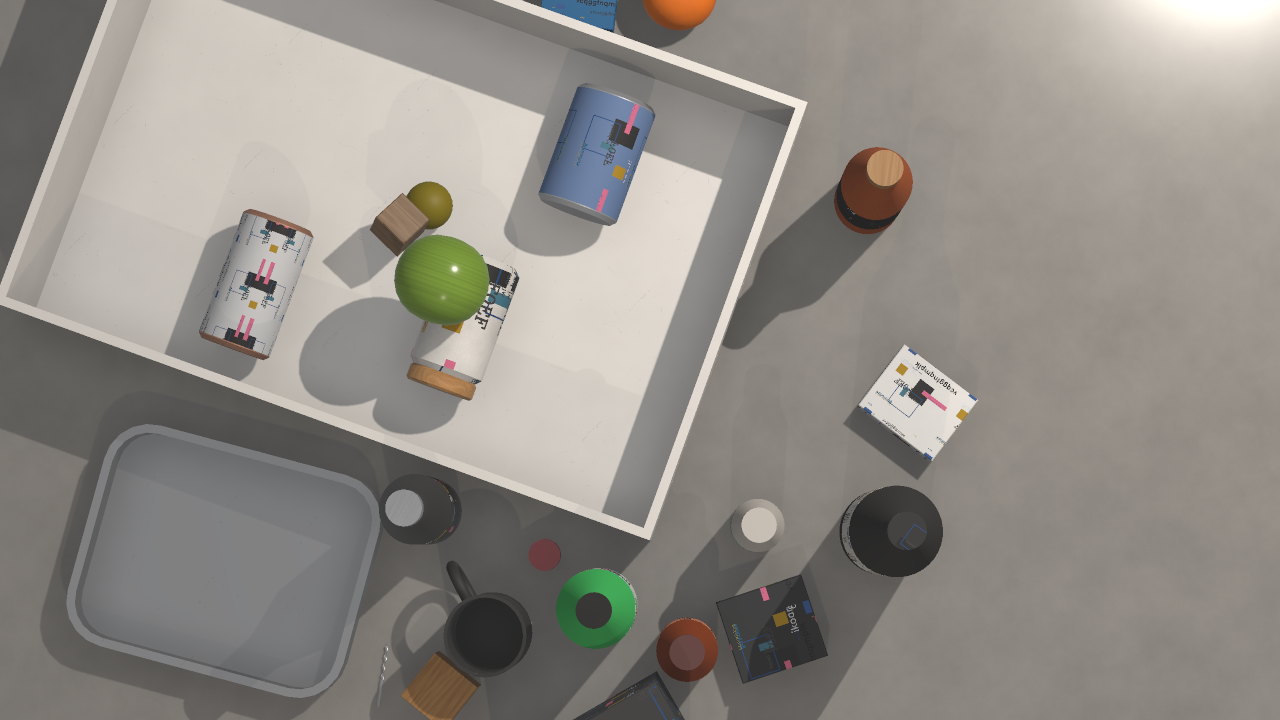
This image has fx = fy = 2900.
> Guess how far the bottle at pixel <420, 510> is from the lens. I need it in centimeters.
It's 237 cm away.
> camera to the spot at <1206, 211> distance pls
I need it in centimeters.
It's about 260 cm away.
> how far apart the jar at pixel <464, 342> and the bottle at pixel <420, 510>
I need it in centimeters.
approx 22 cm
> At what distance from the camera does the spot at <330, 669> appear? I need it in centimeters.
Its depth is about 259 cm.
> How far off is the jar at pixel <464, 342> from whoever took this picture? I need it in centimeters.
254 cm, roughly.
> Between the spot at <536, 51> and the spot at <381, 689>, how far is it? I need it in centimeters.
~59 cm
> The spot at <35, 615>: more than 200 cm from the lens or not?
yes
